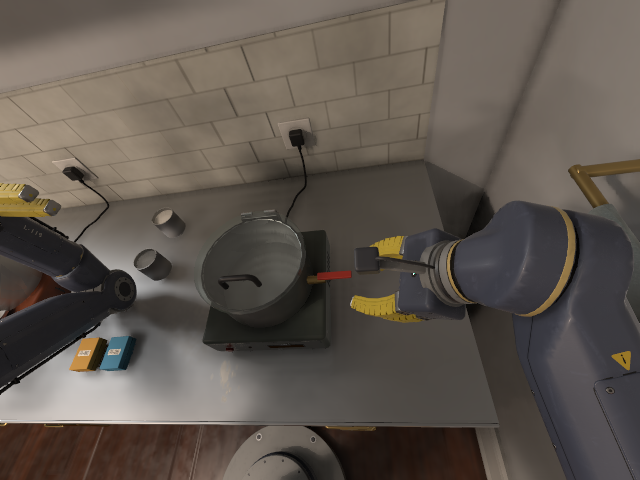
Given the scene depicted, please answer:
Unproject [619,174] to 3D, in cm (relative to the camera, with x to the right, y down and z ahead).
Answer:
(46.4, -10.2, 44.3)

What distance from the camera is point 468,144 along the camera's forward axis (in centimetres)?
79.2

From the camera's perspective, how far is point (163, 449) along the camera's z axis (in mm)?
1350

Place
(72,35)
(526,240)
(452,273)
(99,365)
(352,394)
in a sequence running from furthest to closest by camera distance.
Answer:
(99,365), (72,35), (352,394), (452,273), (526,240)

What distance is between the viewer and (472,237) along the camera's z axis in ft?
0.844

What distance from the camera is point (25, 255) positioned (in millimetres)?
524

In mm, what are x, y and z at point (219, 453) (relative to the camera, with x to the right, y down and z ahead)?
(-456, 970, 1298)

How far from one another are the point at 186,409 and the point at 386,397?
396 millimetres

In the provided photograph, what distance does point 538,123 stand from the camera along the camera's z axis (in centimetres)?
62.7

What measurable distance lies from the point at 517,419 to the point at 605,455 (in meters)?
0.905

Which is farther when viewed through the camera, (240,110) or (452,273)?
(240,110)

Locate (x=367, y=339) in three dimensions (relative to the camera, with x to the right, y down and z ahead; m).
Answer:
(0.097, 0.203, 0.583)

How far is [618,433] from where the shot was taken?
0.171m

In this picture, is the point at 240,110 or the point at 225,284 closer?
the point at 225,284

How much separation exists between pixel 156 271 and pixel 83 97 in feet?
1.480

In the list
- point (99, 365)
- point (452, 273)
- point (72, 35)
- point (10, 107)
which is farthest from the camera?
point (10, 107)

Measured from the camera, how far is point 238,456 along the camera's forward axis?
1239 mm

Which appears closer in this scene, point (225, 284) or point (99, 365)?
point (225, 284)

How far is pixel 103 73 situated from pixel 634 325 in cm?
92.7

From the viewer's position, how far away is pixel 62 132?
768 millimetres

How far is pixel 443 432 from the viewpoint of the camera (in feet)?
3.898

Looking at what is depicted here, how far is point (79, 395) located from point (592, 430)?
86.6cm

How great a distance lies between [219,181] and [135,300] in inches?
16.34
